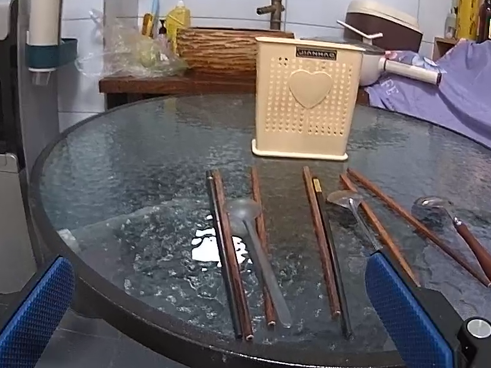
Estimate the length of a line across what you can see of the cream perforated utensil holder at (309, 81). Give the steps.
Real span ≈ 13.3 cm
Opposite edges: (256, 95), (355, 103)
Span in the image = sqrt((355 - 256)^2 + (103 - 95)^2) = 99 px
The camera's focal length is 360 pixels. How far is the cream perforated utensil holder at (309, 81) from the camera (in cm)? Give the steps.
Distance = focal length * real span / span in the image = 360 * 13.3 / 99 = 48.4 cm
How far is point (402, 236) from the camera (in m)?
0.31
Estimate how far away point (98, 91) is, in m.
1.09
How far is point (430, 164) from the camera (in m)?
0.48
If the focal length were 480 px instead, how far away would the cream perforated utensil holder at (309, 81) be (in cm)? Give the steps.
Distance = focal length * real span / span in the image = 480 * 13.3 / 99 = 64.5 cm
